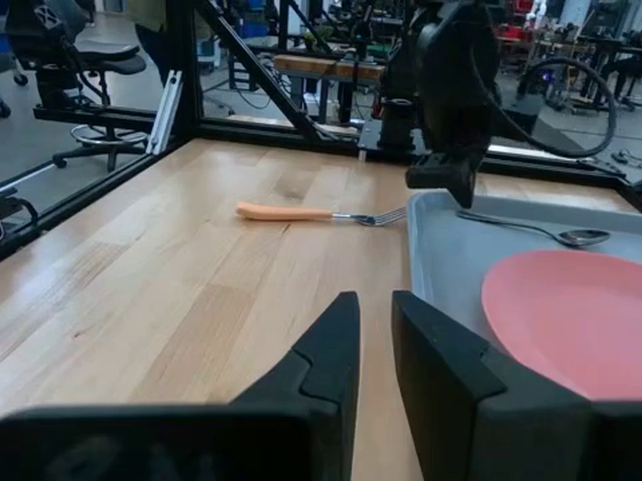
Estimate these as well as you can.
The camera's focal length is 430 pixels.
[INFO] the point at (x=466, y=373) depth value: 6.6 centimetres.
[INFO] measured depth of the point at (x=531, y=389): 6.0 centimetres.
[INFO] the point at (x=146, y=356) distance from viewpoint: 28.9 centimetres.
[INFO] the point at (x=589, y=214) depth value: 53.7 centimetres.
[INFO] deeper object, the point at (x=10, y=161) vs the point at (x=260, y=82): The point at (x=10, y=161).
[INFO] the point at (x=593, y=309) observed depth: 36.7 centimetres.
[INFO] est. distance the point at (x=10, y=161) to the point at (x=531, y=389): 284.6 centimetres.
